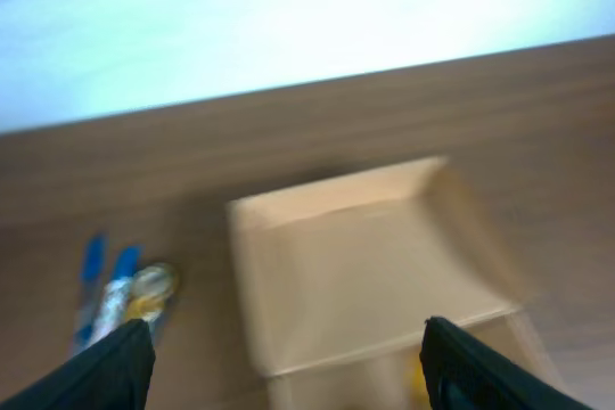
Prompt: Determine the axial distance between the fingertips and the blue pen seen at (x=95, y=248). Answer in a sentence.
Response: The approach-axis offset between the TCP and the blue pen seen at (x=95, y=248) is 11.1 inches.

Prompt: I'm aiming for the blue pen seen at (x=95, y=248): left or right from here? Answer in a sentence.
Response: Relative to my fingers, the blue pen seen at (x=95, y=248) is on my left.

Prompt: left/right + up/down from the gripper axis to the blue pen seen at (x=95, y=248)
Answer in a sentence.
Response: Aligning the claw with the blue pen seen at (x=95, y=248) in the tool frame takes 8.8 inches left and 6.1 inches down.

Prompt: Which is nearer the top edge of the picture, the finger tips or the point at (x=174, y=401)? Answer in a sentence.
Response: The finger tips are nearer the top of the picture than the point at (x=174, y=401).

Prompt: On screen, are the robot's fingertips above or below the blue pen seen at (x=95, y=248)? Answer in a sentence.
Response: The robot's fingertips appear below the blue pen seen at (x=95, y=248) in the photo.

